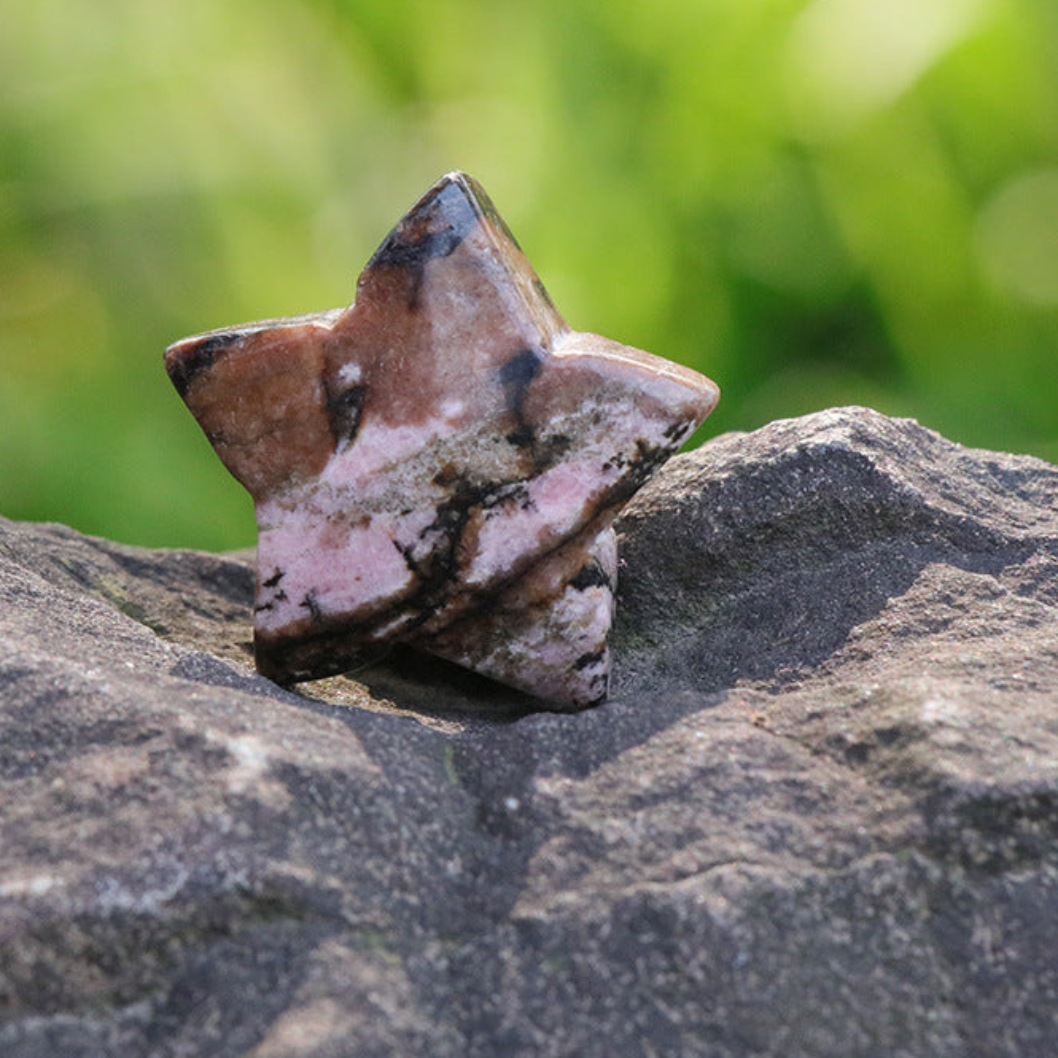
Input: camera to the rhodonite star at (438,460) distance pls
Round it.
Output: 12 cm.
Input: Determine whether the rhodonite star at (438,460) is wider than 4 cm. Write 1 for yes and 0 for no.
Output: 0
